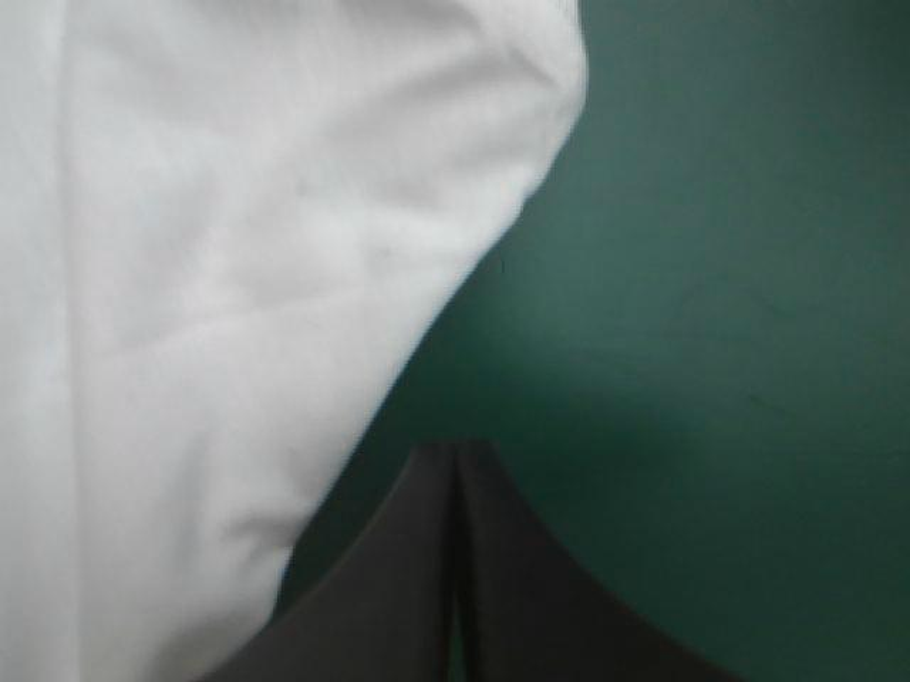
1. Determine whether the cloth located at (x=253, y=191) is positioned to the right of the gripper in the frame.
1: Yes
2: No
2
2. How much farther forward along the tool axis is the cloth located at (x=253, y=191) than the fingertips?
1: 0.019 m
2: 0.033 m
2
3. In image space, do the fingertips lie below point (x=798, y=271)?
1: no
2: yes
2
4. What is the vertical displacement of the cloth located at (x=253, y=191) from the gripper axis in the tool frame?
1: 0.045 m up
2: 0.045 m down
1
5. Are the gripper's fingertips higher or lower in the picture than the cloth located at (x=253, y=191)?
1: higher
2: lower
2
